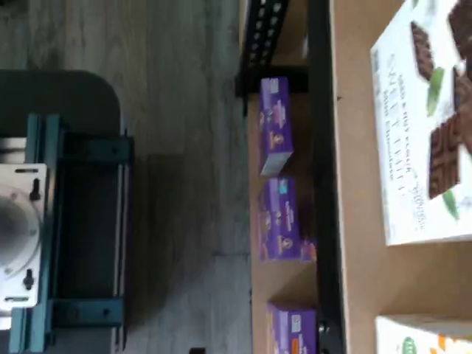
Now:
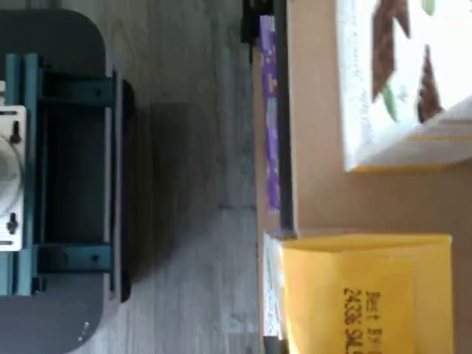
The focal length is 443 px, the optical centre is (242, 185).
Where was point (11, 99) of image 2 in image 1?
[31, 156]
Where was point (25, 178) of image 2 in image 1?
[43, 234]
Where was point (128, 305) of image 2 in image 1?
out of view
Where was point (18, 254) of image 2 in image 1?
[32, 309]
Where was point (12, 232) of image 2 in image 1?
[28, 288]
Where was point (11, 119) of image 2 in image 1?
[32, 176]
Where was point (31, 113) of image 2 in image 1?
[50, 170]
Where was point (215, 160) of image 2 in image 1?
[209, 209]
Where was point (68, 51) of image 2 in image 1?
[82, 109]
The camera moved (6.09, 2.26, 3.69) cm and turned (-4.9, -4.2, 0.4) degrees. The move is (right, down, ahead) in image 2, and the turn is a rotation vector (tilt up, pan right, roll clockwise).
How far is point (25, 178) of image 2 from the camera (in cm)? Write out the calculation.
Same point in image 1: (43, 234)
Lens distortion: small
With the camera's turn undone = (43, 234) rotated by (4.9, 4.2, -0.4) degrees = (82, 196)
Shift in x = 82 - 25 = 57 px
Pixels from centre = 82 - 242 = -160 px
Depth = (focal length * move right - pixels from centre * move ahead) / shift = (443 * 6.09 - (-160) * 3.69) / 57 = (2697.87 - (-590.4)) / 57 = 3288.27 / 57 = 57.7 cm
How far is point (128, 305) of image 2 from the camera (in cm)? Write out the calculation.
Same point in image 1: out of view, so can't triangulate
Depth: about 96.4 cm
